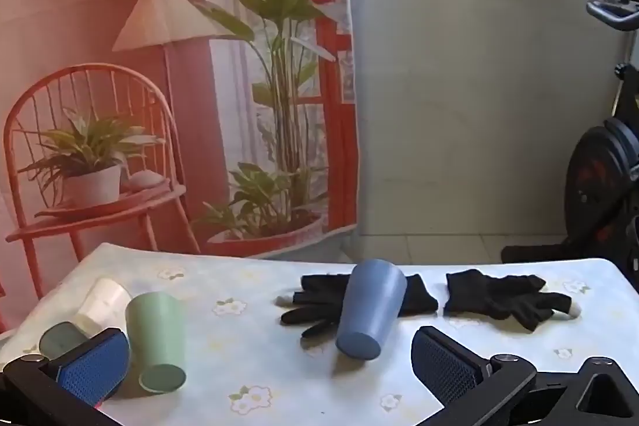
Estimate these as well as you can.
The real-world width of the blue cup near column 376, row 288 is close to 6.3 centimeters.
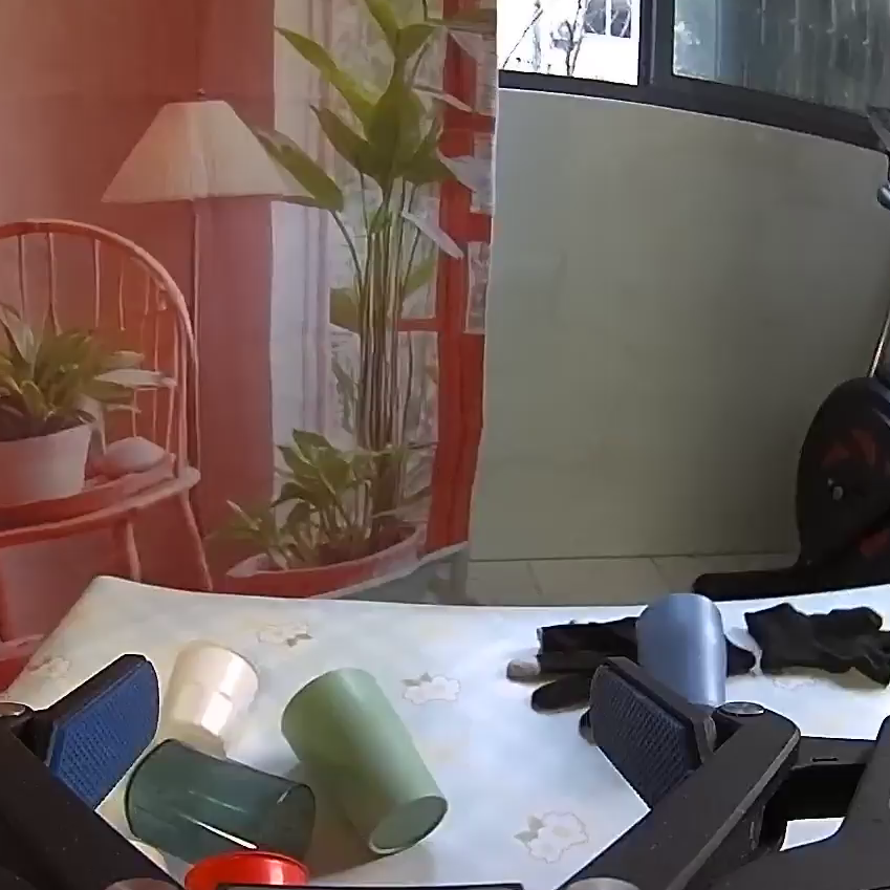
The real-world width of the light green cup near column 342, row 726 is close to 6.3 centimeters.
